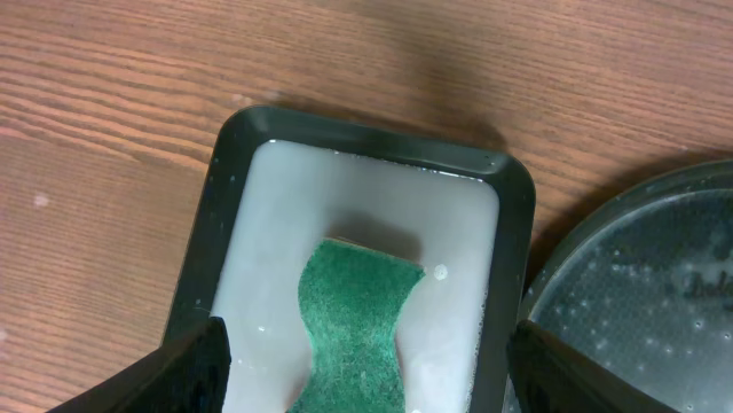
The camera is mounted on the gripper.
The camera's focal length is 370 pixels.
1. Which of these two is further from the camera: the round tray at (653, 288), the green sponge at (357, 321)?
The round tray, I'd say.
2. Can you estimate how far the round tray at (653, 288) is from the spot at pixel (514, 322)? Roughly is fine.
That's roughly 10 centimeters.
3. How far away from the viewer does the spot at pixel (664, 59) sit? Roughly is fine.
27 centimeters, roughly.
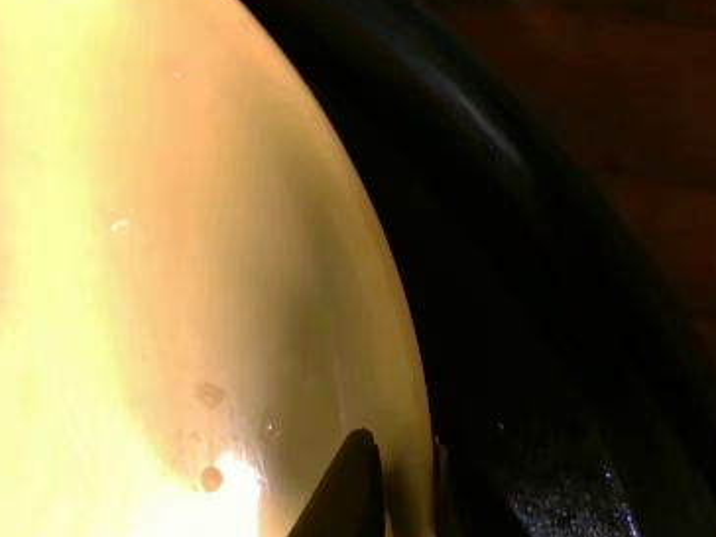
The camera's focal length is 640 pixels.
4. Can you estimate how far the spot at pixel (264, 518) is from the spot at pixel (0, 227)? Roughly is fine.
That's roughly 6 centimeters.
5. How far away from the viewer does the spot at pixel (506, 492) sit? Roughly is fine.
10 centimeters, roughly.
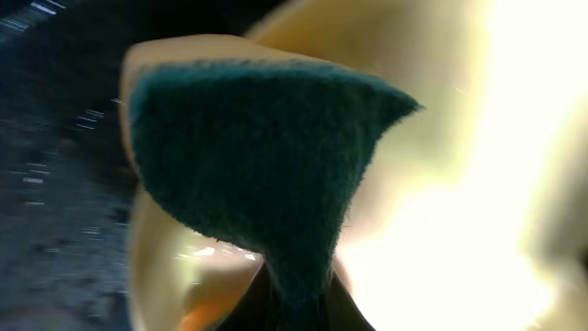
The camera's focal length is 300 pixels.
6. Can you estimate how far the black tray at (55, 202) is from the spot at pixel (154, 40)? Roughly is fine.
That's roughly 6 centimeters.
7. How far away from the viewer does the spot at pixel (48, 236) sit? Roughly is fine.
9 centimeters, roughly.
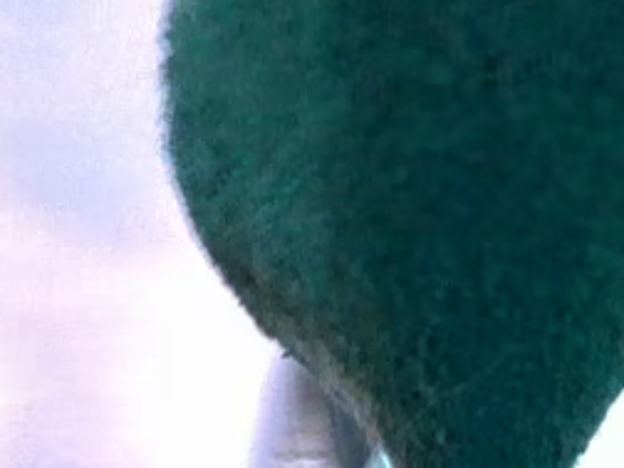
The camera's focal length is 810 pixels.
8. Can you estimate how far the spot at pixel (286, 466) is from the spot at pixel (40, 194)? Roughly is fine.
That's roughly 15 centimeters.
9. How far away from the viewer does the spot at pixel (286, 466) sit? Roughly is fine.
34 centimeters, roughly.
